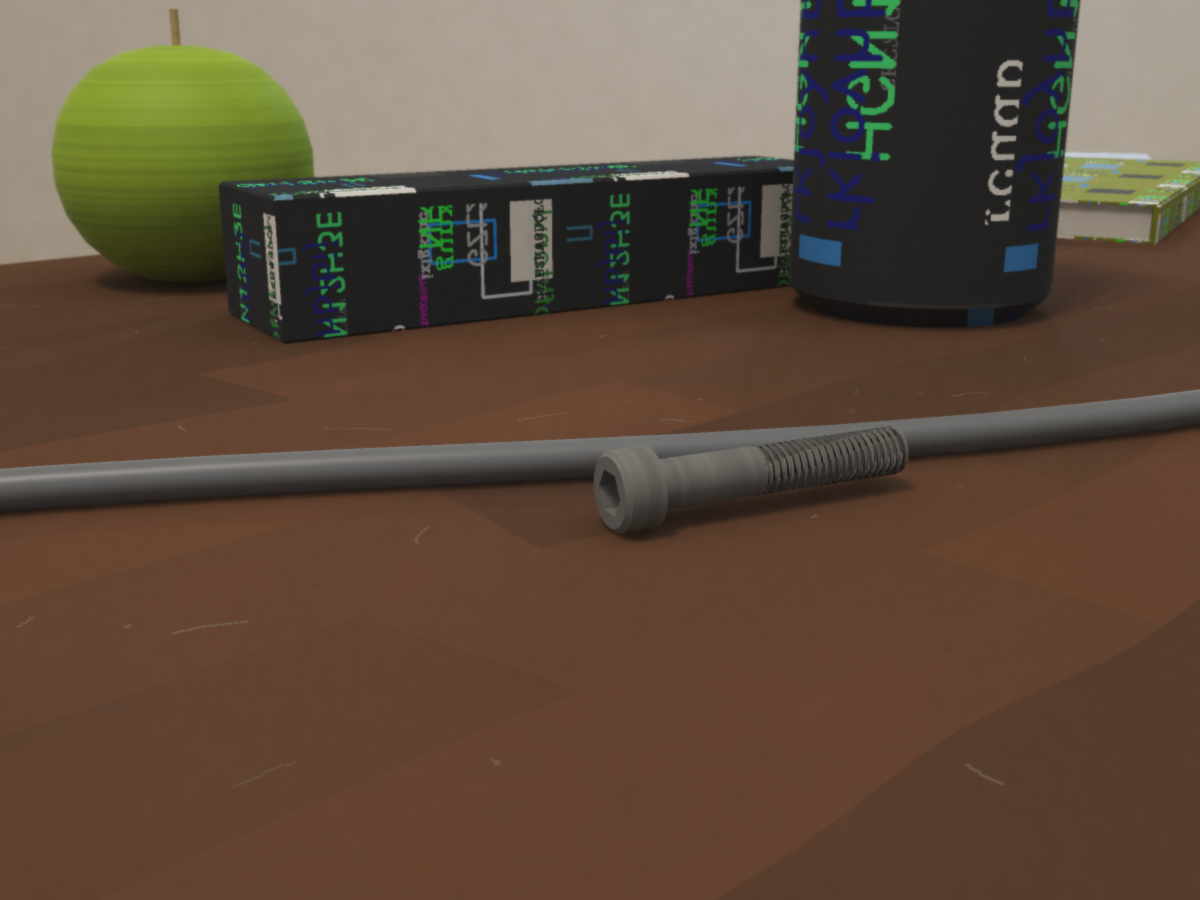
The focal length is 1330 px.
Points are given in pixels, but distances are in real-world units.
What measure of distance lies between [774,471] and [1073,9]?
0.192m

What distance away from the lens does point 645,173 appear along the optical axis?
37.3 cm

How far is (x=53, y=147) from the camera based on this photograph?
1.265 ft

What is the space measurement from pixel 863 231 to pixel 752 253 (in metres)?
0.058

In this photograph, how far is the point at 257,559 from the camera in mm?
186

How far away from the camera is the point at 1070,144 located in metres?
2.582

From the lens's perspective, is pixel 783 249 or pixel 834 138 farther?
pixel 783 249

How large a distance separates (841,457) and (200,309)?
220mm

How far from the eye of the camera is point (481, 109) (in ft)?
9.251

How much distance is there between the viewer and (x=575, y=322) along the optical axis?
0.349 meters

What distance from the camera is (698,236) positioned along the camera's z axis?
379mm

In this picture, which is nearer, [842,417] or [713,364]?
[842,417]

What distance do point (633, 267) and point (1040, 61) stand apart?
0.384ft

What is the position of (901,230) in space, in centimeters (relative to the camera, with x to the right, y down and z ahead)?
(7.6, -5.5, 33.2)

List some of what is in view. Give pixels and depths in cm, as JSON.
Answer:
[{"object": "bolt", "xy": [736, 473], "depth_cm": 20.0}]

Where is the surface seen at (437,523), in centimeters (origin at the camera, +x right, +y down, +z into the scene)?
(-2.5, 1.1, 20.1)

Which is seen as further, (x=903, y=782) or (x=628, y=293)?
(x=628, y=293)

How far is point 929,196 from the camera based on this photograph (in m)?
0.328
